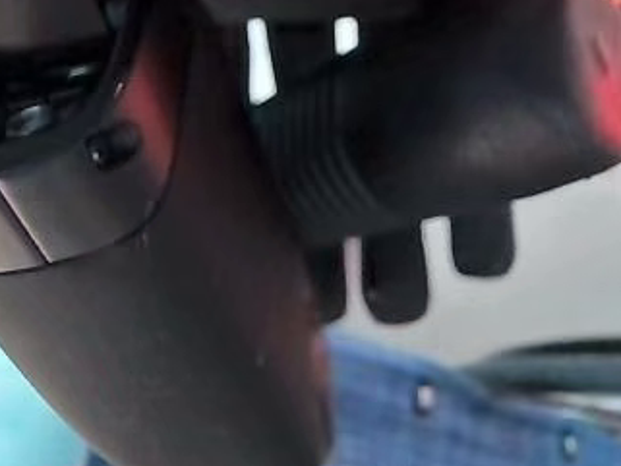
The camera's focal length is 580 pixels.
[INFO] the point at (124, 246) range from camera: 2.4 inches.
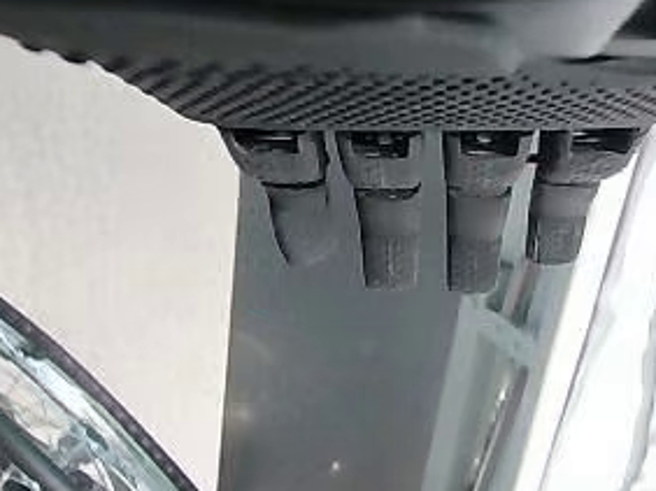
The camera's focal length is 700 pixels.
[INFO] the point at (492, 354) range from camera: 20.4 inches.
